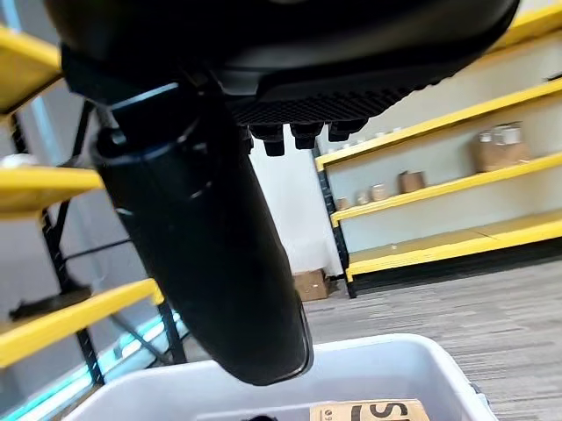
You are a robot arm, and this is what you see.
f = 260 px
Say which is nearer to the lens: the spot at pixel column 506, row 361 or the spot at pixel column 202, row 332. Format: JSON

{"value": "spot at pixel column 202, row 332"}

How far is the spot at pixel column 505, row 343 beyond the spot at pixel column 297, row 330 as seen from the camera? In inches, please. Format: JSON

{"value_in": 32.3}

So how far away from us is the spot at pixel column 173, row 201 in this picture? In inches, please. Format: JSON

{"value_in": 2.0}

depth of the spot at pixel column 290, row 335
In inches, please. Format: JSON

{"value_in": 2.8}

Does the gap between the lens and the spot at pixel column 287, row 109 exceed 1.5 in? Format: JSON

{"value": true}

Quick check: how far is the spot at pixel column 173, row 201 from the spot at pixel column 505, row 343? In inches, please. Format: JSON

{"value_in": 48.4}

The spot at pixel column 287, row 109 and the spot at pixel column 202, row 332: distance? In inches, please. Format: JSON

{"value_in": 2.4}

